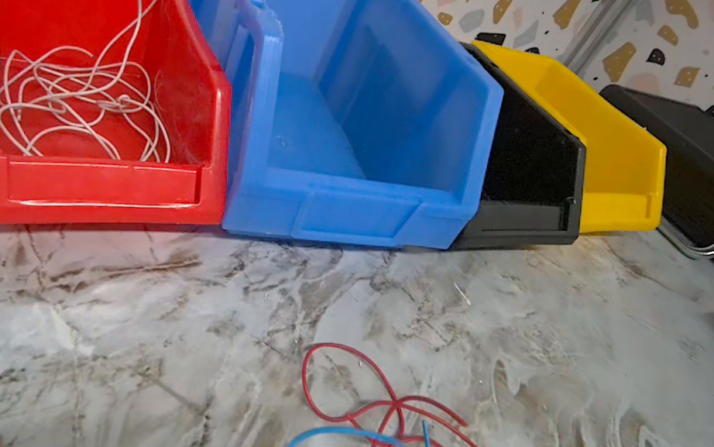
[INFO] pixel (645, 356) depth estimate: 0.411 metres.
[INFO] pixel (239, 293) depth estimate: 0.269 metres.
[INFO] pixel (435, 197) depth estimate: 0.314 metres.
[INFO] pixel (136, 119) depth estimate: 0.319 metres.
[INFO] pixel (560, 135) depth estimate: 0.419 metres.
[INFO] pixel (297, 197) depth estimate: 0.267 metres.
